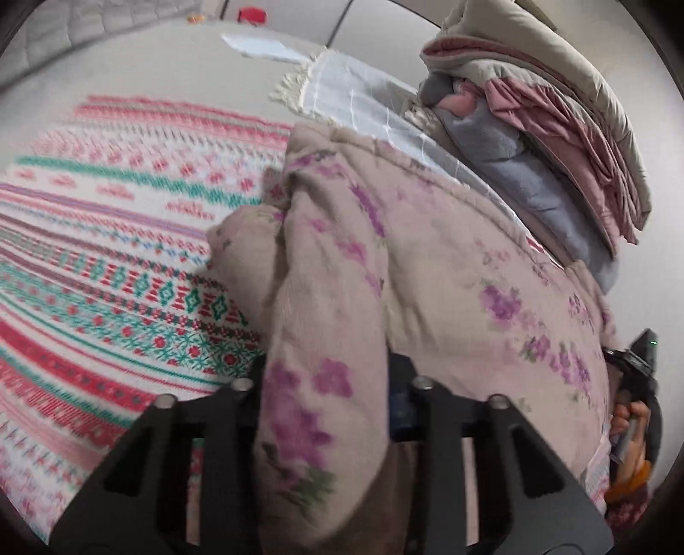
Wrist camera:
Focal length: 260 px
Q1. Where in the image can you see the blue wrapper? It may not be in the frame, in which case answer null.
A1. null

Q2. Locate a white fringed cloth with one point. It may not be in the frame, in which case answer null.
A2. (343, 89)

